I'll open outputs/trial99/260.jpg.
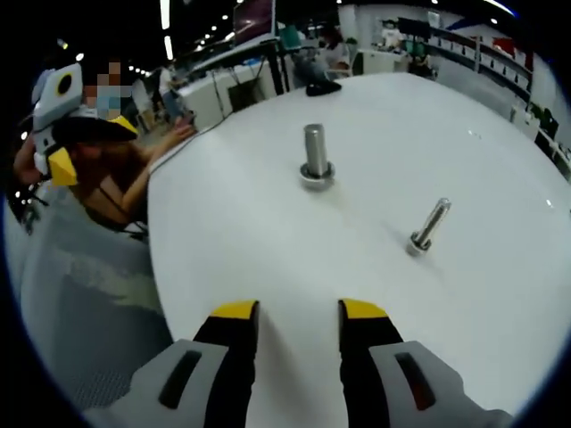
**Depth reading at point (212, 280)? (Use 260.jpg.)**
6.0 inches

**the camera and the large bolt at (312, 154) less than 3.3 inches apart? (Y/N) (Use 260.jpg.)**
N

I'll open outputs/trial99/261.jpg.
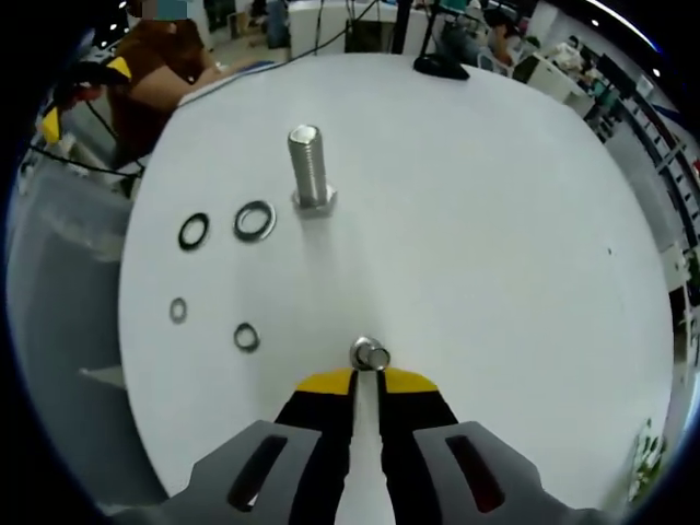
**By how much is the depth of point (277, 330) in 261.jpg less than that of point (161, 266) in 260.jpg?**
1.4 inches

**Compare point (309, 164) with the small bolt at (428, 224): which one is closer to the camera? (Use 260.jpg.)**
The small bolt at (428, 224)

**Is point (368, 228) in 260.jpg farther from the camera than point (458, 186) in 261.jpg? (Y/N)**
N

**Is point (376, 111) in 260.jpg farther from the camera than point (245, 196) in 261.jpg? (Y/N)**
Y

